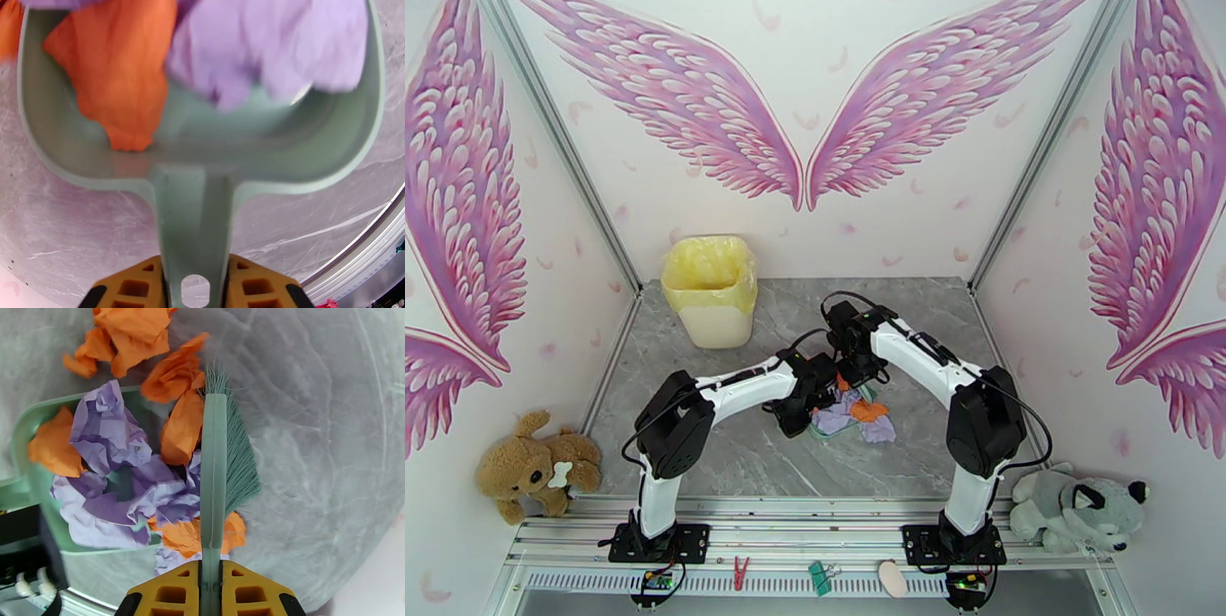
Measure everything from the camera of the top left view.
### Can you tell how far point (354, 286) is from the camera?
Approx. 20.4 cm

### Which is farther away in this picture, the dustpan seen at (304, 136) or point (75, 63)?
The dustpan seen at (304, 136)

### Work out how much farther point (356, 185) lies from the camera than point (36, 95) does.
Approx. 4.5 cm

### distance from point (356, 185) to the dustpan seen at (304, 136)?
Approx. 6.6 cm

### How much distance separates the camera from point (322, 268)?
Approx. 16.1 cm

